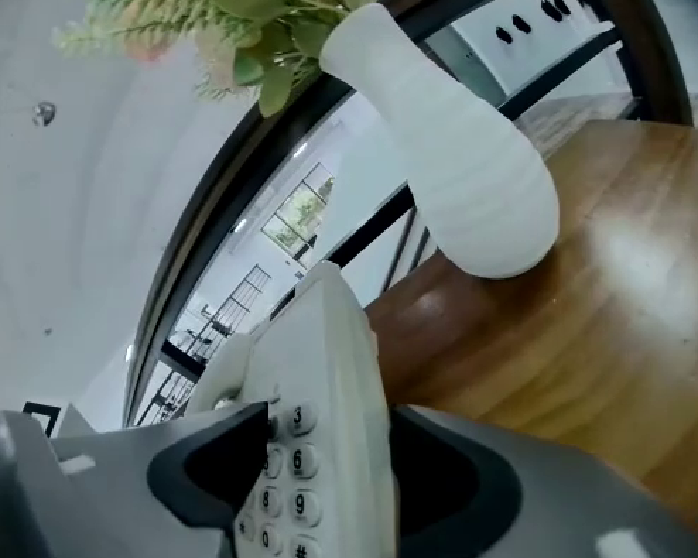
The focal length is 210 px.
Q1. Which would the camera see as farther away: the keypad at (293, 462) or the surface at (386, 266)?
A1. The surface at (386, 266).

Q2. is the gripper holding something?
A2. yes, it has a white phone between its jaws.

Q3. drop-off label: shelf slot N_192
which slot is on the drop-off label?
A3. N_192

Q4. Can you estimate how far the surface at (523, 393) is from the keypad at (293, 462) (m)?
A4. 0.130 m.

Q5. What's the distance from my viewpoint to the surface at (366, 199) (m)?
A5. 1.709 m.

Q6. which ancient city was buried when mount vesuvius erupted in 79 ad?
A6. pompeii

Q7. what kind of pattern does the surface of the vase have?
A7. soft wavy ridges

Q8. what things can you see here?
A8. there's a white phone with buttons, a vase with greenery and flowers, a wooden tabletop, a dark-framed mirror or glass panel and the two gripper fingers.

